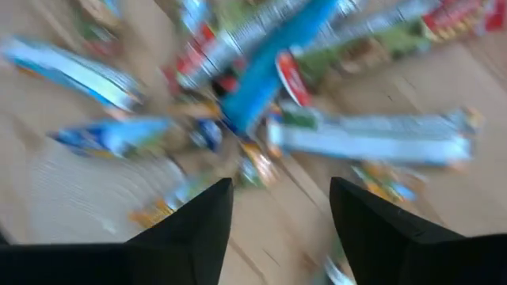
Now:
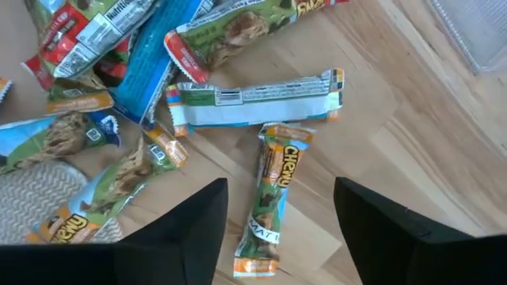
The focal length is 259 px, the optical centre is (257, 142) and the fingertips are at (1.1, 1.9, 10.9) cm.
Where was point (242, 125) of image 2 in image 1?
[341, 157]
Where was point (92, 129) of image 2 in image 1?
[198, 134]
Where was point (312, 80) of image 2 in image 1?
[435, 120]
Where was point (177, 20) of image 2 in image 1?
[294, 42]
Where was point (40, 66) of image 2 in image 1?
[172, 74]
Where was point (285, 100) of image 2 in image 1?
[396, 138]
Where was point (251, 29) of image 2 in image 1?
[370, 56]
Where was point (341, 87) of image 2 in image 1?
[476, 134]
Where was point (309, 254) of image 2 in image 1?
out of view
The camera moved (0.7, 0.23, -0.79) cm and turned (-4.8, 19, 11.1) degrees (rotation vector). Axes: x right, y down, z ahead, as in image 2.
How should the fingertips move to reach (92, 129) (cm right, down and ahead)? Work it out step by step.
Match in image 1: (198, 134)
Lens distortion: small
With the camera's turn undone = (198, 134) rotated by (4.8, -19, -11.1) degrees = (93, 132)
Disparity in y = 132 - 129 = 3 px, too small to triangulate
Estimated depth ≈ 17.8 cm
Right of the camera ≈ -11.5 cm
Down from the camera ≈ -0.9 cm
Offset = (right, down, depth) - fingertips = (-11.5, -0.9, 17.8) - (1.1, 1.9, 10.9) = (-12.6, -2.8, 6.9) cm
Between the fingers? no
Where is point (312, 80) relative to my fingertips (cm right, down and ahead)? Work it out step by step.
Match in image 1: (435, 120)
Lens distortion: small, but the point shifts too little to triangulate reliably
Estimated depth ≈ 19.0 cm
Right of the camera = (x - centre x) * depth / focal length = (312 - 257) * 19.0 / 259 = 4.0 cm
Down from the camera = (y - centre y) * depth / focal length = (80 - 142) * 19.0 / 259 = -4.5 cm
Offset = (right, down, depth) - fingertips = (4.0, -4.5, 19.0) - (1.1, 1.9, 10.9) = (2.9, -6.4, 8.1) cm
Between the fingers? no
